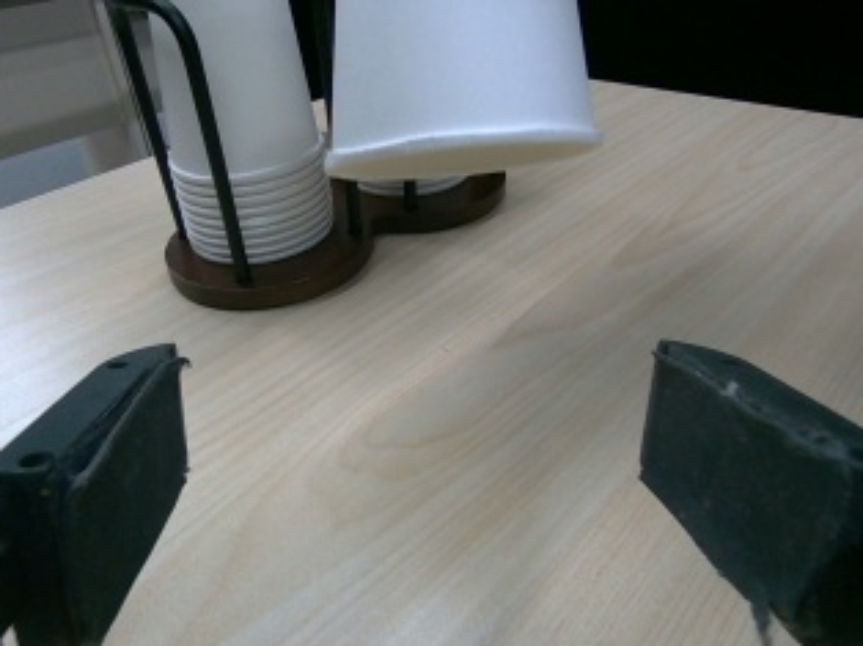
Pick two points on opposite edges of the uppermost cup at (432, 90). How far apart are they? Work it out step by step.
True size ≈ 6.5 cm
Edge pixels: (333, 90), (586, 90)
Apparent size = 586 − 333 = 253 px
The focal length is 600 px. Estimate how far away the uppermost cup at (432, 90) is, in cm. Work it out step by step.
Distance = focal length × true size ÷ apparent size = 600 × 6.5 ÷ 253 = 15.4 cm
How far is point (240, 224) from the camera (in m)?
0.27
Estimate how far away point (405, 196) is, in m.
0.31
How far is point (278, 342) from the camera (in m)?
0.25
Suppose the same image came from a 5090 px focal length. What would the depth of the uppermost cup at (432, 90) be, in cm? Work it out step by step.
Distance = focal length × true size ÷ apparent size = 5090 × 6.5 ÷ 253 = 130.8 cm
